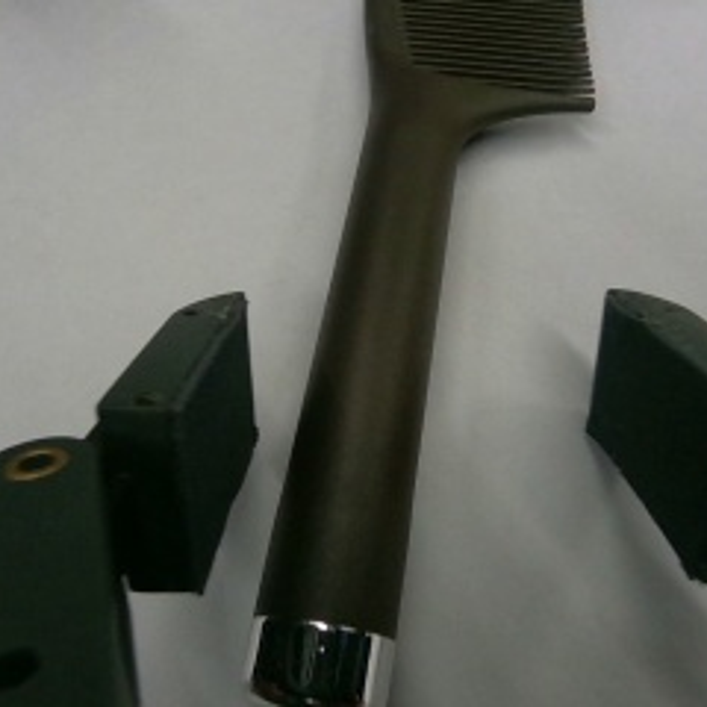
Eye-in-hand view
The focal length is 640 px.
How far does the dark handle lie from the point of view of this shot in mm?
Answer:
79
To grasp the dark handle, what opening width is needed in mm?
Answer:
17
